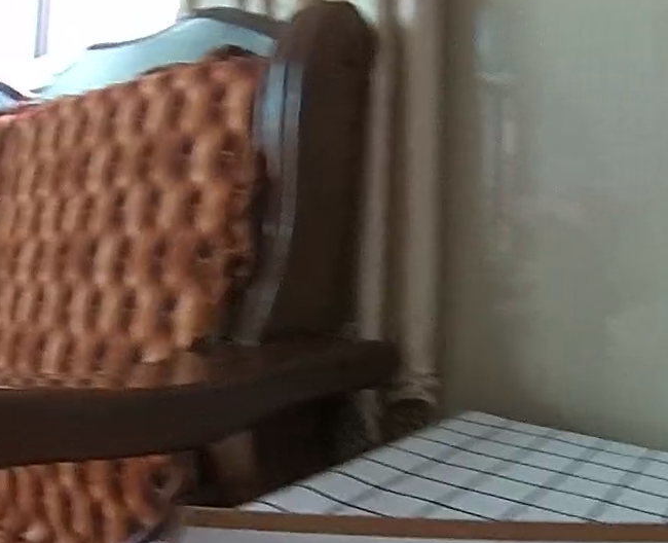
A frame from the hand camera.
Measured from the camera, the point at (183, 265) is 0.708 meters away.
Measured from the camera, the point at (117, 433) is 0.473 meters away.
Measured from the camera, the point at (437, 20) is 0.771 meters away.
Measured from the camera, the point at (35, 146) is 0.937 meters away.
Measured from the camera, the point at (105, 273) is 0.773 meters away.
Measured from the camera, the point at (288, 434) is 0.658 meters away.
